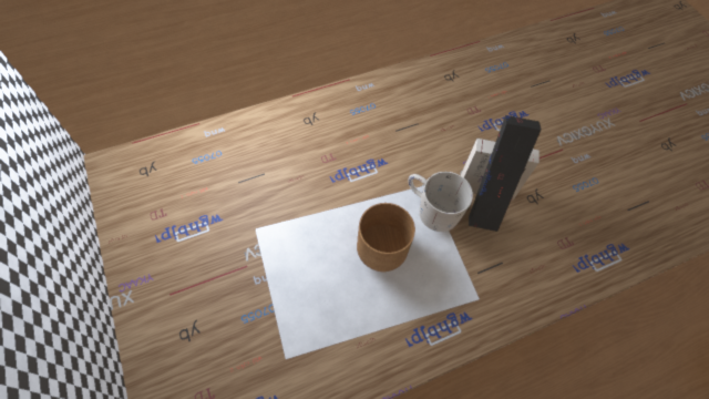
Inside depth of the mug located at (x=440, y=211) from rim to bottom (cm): 9
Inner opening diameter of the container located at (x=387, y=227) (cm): 10
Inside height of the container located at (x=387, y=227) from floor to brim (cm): 9
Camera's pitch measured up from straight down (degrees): 29
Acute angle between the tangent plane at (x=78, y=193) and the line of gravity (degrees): 0
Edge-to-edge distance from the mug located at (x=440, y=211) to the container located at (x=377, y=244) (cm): 5
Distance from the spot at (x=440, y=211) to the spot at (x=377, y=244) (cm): 15
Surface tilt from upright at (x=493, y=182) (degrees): 21
